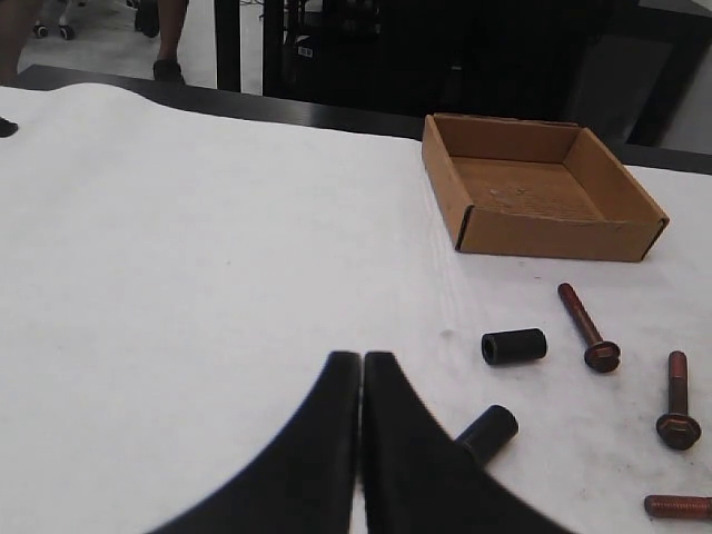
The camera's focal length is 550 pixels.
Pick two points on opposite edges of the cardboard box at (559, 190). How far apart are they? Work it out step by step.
Physical size: about 16.7 cm
Edge pixels: (431, 181), (649, 197)
Apparent size = sqrt((649 - 431)^2 + (197 - 181)^2) = 219 px
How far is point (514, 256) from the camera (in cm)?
40.9
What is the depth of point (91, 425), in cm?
25.7
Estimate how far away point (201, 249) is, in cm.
36.8
